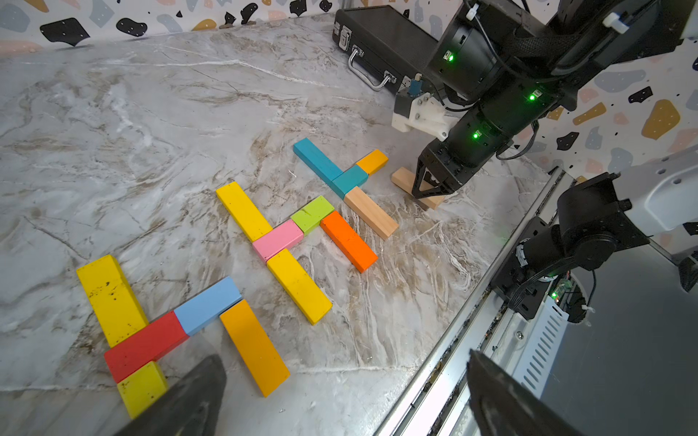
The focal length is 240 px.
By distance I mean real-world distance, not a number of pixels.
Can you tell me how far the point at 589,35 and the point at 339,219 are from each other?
0.282 metres

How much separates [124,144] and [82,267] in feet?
0.586

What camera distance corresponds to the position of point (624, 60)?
18.5cm

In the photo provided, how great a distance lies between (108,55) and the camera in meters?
0.416

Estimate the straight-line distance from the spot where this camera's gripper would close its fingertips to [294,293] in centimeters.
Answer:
19.9

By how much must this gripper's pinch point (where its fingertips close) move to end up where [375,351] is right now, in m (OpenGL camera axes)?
(0.036, -0.088, -0.194)

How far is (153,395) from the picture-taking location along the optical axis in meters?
0.215

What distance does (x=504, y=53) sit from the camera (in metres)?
0.221

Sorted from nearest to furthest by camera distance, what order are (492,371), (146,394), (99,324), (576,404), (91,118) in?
(492,371) → (146,394) → (99,324) → (576,404) → (91,118)

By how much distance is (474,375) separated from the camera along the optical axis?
0.087 meters

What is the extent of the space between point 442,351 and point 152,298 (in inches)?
13.48

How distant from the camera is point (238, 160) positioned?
375 mm

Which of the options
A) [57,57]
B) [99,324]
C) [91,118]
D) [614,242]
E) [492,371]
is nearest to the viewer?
[492,371]

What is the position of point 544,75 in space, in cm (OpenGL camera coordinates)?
(17.8, 12.7, -21.9)

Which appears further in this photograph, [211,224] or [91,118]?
[91,118]

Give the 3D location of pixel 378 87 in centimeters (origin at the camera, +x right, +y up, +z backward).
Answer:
(7.5, 29.3, -54.7)

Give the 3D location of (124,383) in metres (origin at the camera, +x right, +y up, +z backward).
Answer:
(-0.194, -0.129, -0.214)

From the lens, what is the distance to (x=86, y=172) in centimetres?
31.0

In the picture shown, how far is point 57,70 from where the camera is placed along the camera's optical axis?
0.377m

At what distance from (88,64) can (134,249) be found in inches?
13.50

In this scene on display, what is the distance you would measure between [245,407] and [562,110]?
0.760 metres

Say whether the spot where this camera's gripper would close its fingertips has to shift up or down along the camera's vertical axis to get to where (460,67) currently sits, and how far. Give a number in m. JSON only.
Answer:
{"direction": "up", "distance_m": 0.192}

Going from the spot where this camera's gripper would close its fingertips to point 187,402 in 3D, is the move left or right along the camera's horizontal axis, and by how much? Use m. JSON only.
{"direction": "left", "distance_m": 0.047}

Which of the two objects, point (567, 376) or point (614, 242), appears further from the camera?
point (567, 376)

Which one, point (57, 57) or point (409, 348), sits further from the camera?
point (57, 57)

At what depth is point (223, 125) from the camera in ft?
1.310

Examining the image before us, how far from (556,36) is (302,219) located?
11.85 inches
